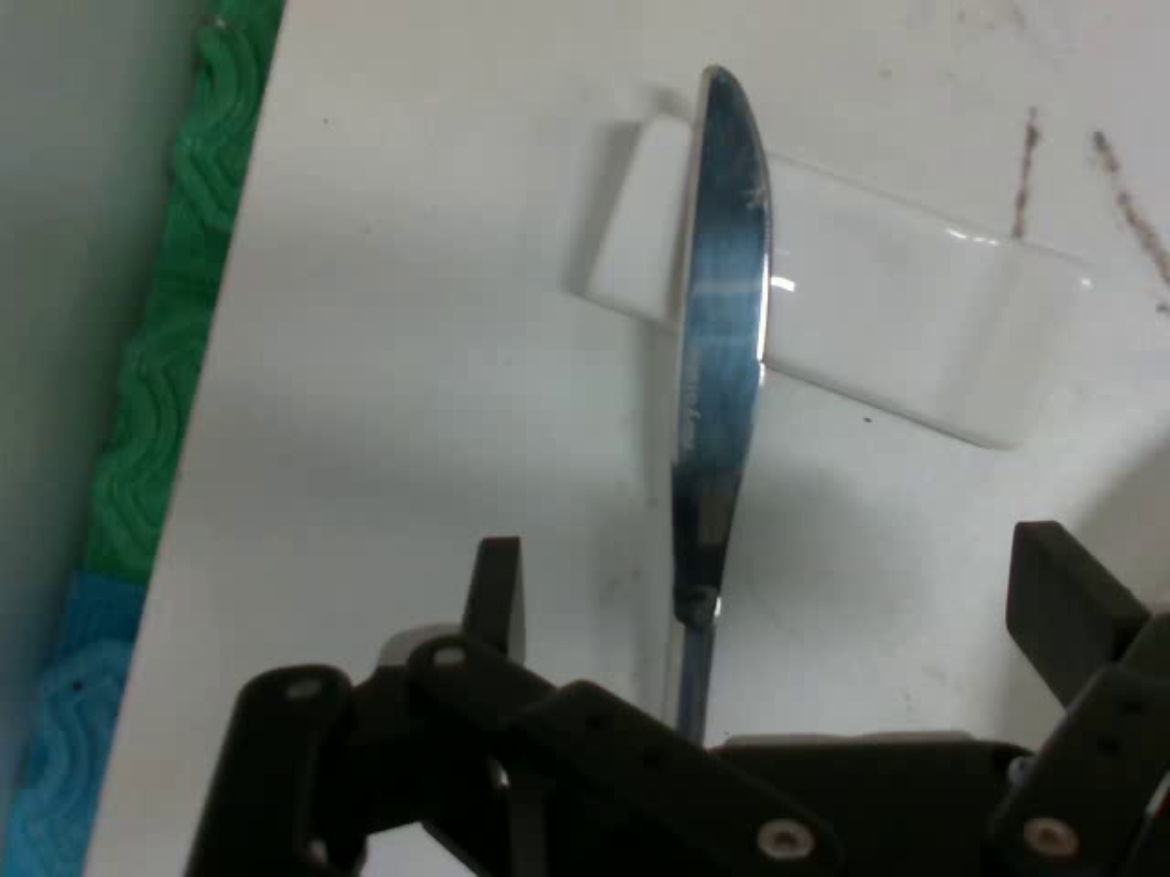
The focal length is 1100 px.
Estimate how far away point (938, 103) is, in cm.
25.7
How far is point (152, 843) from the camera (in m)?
0.273
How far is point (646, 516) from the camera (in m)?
0.262
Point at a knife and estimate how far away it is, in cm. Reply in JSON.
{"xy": [728, 200], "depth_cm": 24.0}
